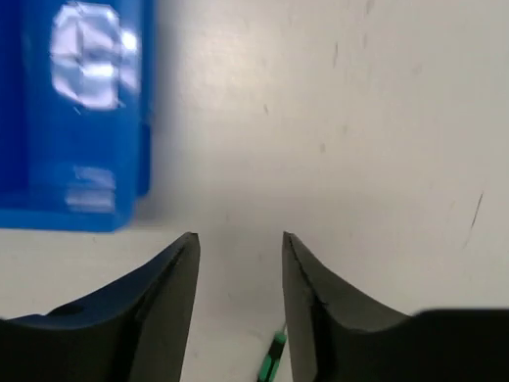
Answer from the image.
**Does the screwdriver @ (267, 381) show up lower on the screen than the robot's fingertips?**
Yes.

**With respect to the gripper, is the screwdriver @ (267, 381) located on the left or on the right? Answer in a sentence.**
In this image, the screwdriver @ (267, 381) sits on the gripper's right.

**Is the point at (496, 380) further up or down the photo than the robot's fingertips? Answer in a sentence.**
In the photo, the point at (496, 380) appears further down.

